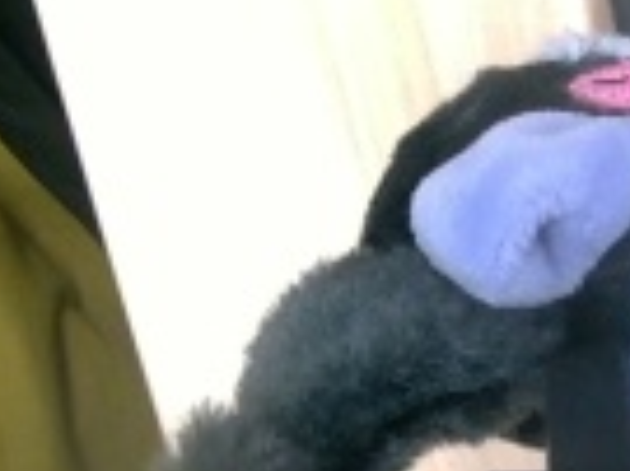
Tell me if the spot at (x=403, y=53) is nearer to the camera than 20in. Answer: yes
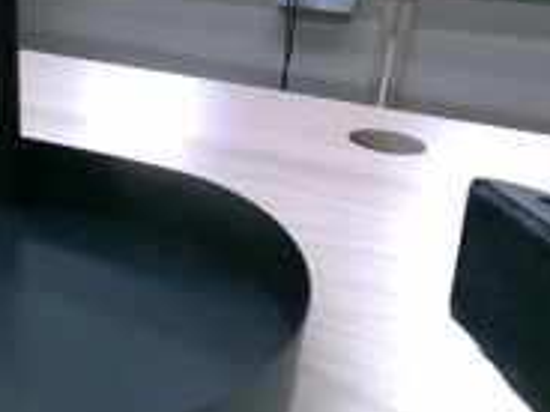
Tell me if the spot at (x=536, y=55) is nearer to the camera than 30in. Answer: no
